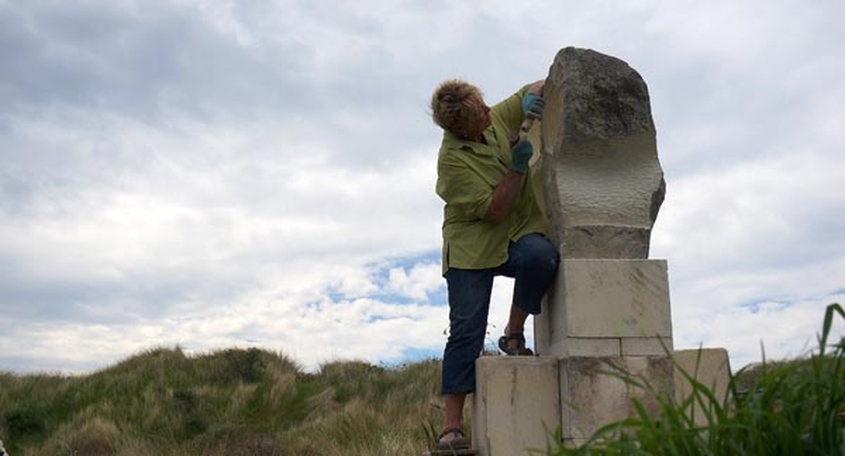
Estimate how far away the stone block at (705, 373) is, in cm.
376.4
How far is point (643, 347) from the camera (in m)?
3.646
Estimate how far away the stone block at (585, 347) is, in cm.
361.3
